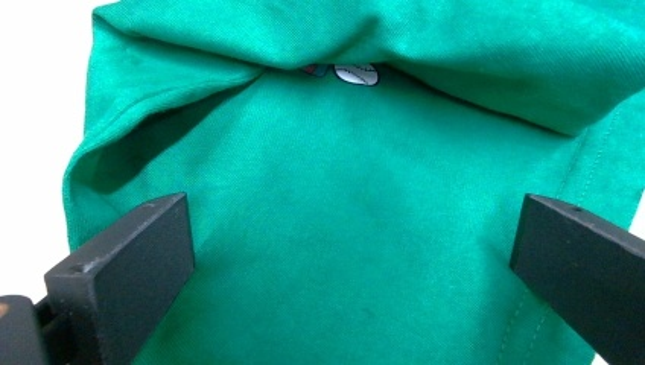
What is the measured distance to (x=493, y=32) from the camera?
0.09 meters

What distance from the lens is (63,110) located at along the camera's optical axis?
4.80 inches

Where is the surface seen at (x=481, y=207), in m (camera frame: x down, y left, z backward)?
(0.007, -0.045, -0.094)

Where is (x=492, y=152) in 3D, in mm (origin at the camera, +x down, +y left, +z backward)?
(-9, -53, -102)

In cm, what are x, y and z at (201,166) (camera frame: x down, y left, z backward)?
(-0.5, 3.7, -10.0)

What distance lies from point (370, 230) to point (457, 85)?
56mm

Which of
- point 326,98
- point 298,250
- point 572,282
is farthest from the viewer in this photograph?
point 326,98

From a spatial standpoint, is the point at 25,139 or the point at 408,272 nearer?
the point at 408,272

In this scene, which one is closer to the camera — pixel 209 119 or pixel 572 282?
pixel 572 282

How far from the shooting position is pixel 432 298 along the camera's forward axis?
87 mm

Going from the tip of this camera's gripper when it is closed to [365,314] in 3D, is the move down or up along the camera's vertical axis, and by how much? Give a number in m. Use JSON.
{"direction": "down", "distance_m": 0.027}

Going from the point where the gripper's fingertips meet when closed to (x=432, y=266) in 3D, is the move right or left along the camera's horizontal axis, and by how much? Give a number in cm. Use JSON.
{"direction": "right", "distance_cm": 2.0}

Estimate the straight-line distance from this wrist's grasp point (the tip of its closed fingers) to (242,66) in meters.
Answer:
0.06

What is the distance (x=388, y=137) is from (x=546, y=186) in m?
0.05

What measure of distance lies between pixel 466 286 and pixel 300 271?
0.04 metres

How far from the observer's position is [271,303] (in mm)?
86

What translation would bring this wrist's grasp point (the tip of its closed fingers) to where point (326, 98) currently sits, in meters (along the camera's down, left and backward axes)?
(-0.037, 0.008, -0.001)

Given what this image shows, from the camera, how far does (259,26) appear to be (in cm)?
10.6

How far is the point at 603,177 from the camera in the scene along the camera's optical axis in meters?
0.10

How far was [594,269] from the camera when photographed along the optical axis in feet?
0.21

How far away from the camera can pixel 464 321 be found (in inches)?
3.35

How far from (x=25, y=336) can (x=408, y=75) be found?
0.12 metres

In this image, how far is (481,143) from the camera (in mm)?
104

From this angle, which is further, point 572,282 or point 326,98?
point 326,98

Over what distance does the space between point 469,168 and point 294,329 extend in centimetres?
6.8

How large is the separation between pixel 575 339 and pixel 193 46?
0.446 feet

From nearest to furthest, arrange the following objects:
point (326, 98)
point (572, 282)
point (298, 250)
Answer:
point (572, 282) → point (298, 250) → point (326, 98)
